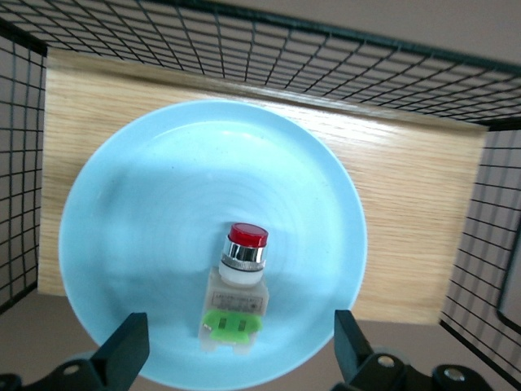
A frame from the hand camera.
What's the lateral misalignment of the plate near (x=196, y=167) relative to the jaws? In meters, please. 0.031 meters left or so.
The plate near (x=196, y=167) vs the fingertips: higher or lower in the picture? The plate near (x=196, y=167) is higher in the picture.
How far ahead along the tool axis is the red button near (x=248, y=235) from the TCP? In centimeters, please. Around 2.5 centimeters forward.
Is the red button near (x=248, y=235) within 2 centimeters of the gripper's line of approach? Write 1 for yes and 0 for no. 0
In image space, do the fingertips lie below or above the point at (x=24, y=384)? In the frame, the fingertips are above the point at (x=24, y=384).
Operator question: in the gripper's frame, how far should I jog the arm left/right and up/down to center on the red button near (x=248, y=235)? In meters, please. The gripper should go 0.002 meters right and 0.039 meters up.
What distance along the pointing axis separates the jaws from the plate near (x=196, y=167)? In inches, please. 1.5 inches forward.
